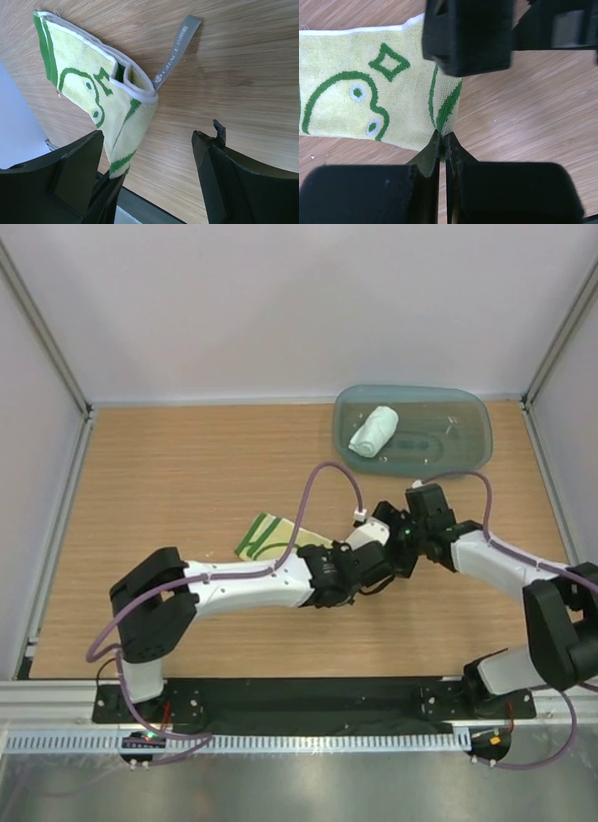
Q1. Can you tell how far the grey fabric tag at pixel column 174, row 53 is from the camera, in inches? A rough figure will do. Number only.
A1. 6

Q2. Depth-wise, which is further back, pixel column 73, row 76 or pixel column 60, row 141?
A2. pixel column 60, row 141

Q3. Who's closer to the camera, pixel column 79, row 150 or the pale yellow towel at pixel column 79, row 79?
A3. pixel column 79, row 150

Q4. What distance is pixel column 76, row 83 from the camera at, in inches? A rough figure will do. Number only.
A4. 10

